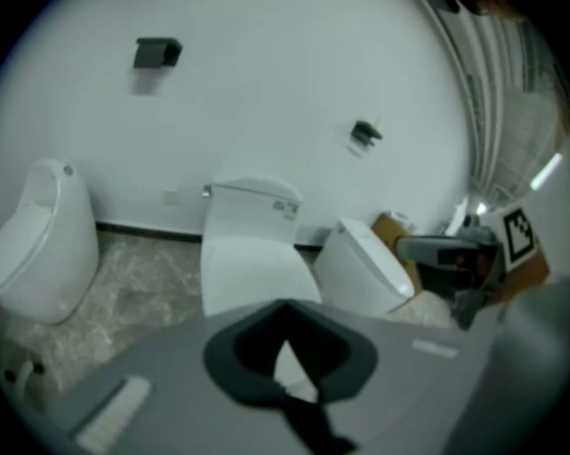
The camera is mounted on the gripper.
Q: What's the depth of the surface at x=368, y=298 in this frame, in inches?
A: roughly 28.8 inches
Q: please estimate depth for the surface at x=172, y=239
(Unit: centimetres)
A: roughly 82.5 centimetres
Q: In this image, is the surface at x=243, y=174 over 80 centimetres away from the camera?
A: nope
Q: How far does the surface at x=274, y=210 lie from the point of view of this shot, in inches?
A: roughly 22.4 inches
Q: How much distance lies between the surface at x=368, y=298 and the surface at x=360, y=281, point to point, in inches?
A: roughly 4.6 inches
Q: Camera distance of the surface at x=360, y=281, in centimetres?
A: roughly 78.8 centimetres
